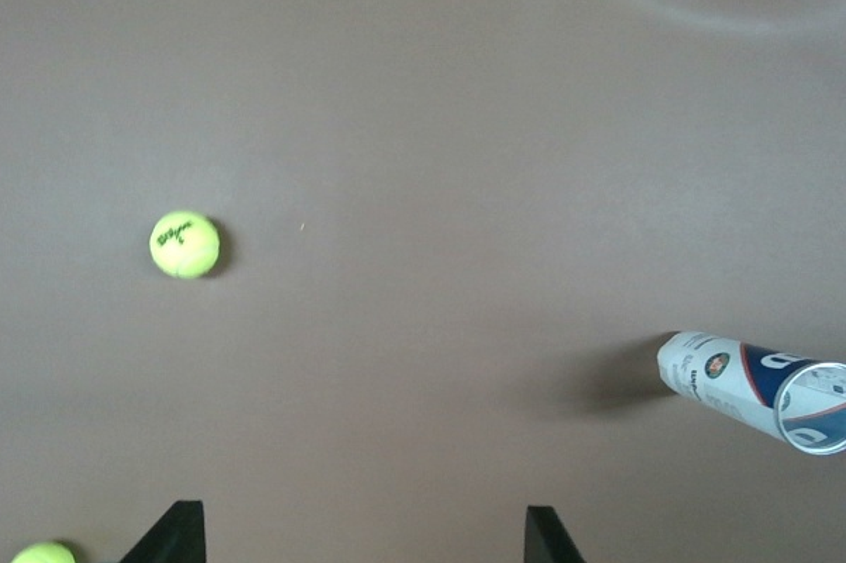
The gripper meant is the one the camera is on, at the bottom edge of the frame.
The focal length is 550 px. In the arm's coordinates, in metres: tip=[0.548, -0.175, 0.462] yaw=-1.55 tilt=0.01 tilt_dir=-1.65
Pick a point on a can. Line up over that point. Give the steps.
Can: pixel (787, 394)
Spot straight below the gripper: (386, 347)
Gap right in the image ≈ 0.336 m
Gap up in the image ≈ -0.024 m
Image right, in the arm's axes = (cos(yaw), sin(yaw)) = (cos(-1.55), sin(-1.55)) = (0.021, -1.000)
Image up, in the arm's axes = (-sin(yaw), cos(yaw)) = (1.000, 0.021)
Move = gap right × image right + gap up × image up = 0.336 × (0.021, -1.000) + (-0.024) × (1.000, 0.021) = (-0.017, -0.337) m
Goal = tip + move = (0.548, -0.175) + (-0.017, -0.337) = (0.531, -0.512) m
Distance to move = √((-0.017)² + (-0.337)²) = 0.337 m
Lined up already (within 0.02 m)? 0.337 ≥ 0.02, so no
